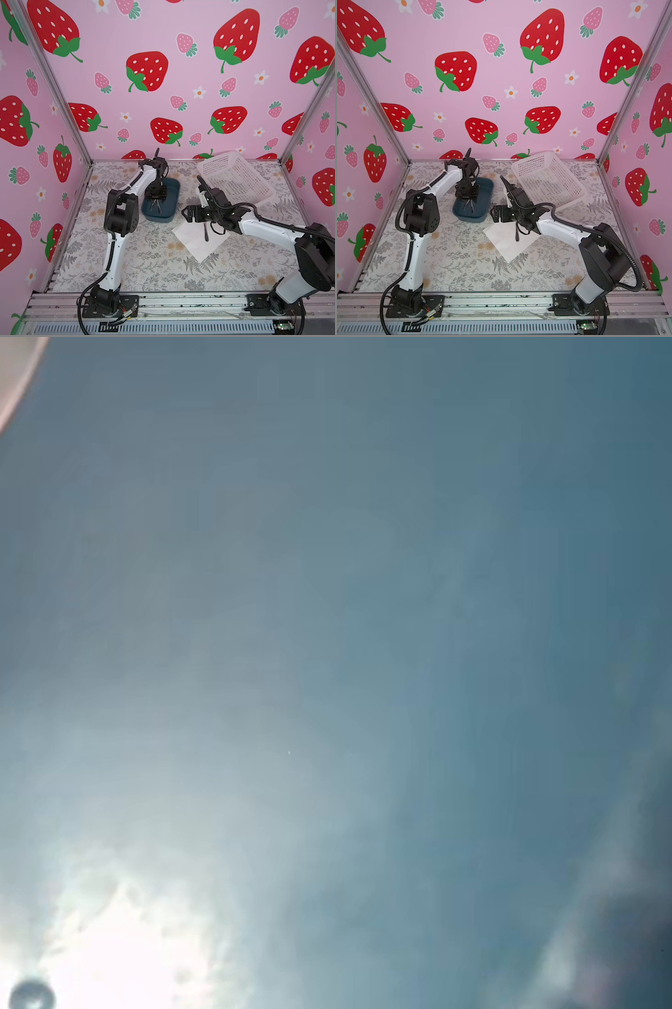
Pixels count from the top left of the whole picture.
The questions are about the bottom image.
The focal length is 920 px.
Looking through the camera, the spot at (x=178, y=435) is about 9.3cm away.
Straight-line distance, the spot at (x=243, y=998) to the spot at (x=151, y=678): 4.4cm.
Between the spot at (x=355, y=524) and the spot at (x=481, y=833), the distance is 4.1cm.
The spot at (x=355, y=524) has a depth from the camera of 10.4cm.
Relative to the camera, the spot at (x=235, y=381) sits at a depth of 9.4cm.
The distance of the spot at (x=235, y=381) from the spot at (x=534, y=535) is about 3.6cm.
